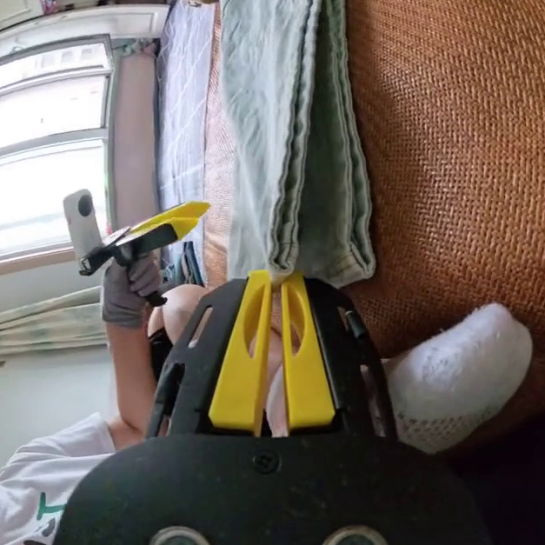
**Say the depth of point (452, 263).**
10 cm

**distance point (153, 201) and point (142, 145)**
41 cm

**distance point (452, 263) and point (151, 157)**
188 cm

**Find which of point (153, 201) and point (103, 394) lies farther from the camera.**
point (153, 201)

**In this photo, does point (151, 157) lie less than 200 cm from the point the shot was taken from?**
yes

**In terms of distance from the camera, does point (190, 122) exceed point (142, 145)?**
no

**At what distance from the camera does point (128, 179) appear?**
148 cm

